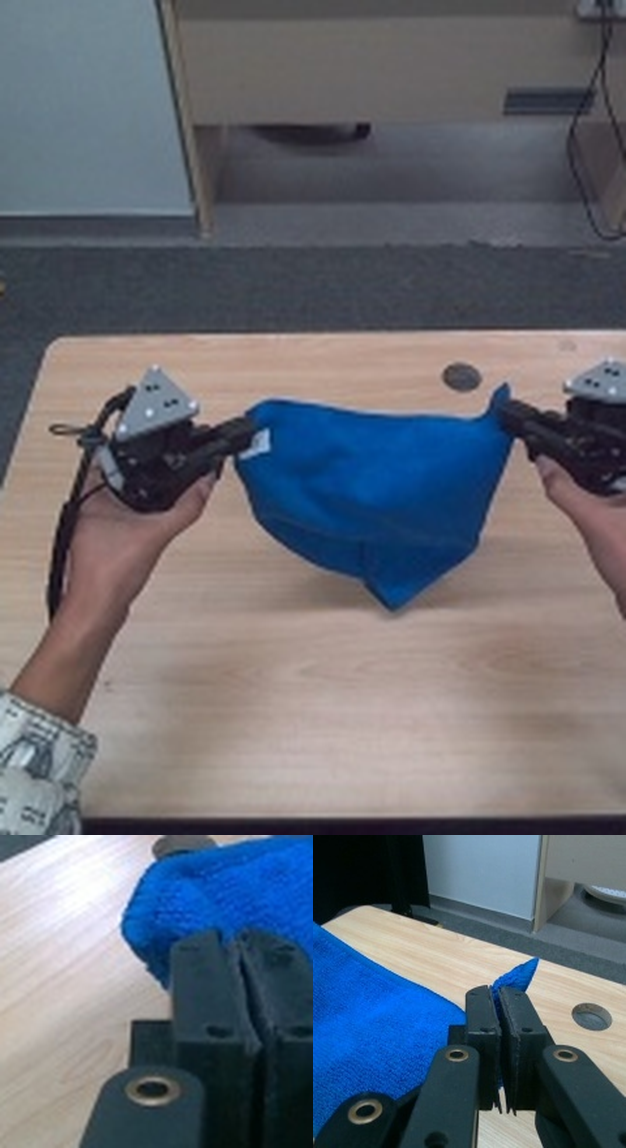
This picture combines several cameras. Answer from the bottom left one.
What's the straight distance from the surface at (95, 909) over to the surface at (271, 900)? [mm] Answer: 318 mm
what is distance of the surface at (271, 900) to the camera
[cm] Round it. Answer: 13 cm
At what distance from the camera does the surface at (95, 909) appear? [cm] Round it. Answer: 44 cm
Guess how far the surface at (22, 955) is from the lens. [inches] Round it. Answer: 16 in
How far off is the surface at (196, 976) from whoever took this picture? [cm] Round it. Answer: 9 cm
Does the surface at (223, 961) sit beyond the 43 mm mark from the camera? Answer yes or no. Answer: yes
